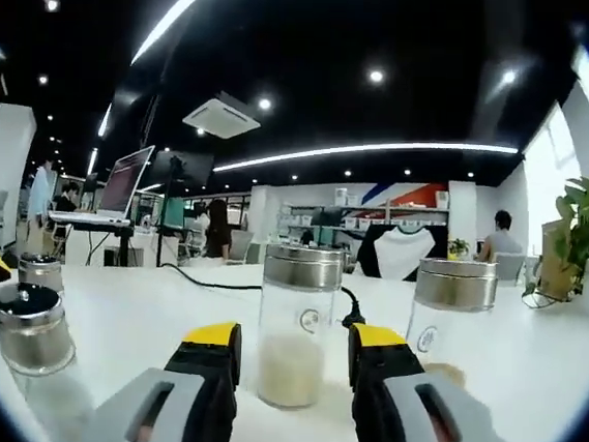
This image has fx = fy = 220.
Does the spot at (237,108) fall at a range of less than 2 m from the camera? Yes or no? No.
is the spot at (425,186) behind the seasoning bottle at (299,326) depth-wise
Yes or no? Yes.
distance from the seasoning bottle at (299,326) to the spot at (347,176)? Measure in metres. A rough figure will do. 5.7
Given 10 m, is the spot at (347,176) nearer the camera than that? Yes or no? Yes.
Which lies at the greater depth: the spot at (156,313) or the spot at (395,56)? spot at (395,56)
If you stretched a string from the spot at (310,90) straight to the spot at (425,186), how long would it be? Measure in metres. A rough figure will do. 3.6
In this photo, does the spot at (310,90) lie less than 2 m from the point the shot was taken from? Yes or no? No.
